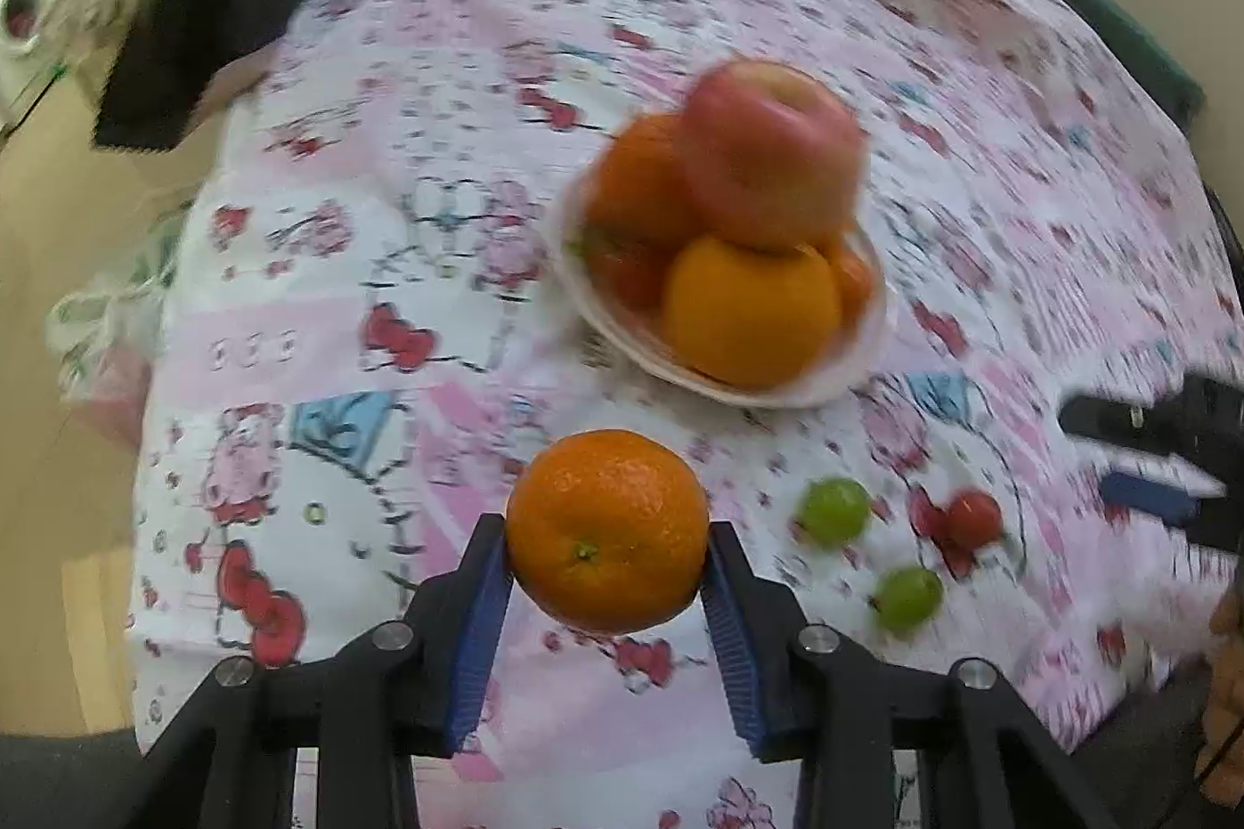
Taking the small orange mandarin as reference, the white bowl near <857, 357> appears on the right side in the photo.
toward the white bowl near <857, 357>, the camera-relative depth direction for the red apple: farther
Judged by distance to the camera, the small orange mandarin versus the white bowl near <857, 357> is closer.
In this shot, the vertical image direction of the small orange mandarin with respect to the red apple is down.
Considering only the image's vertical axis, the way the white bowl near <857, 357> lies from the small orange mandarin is up.
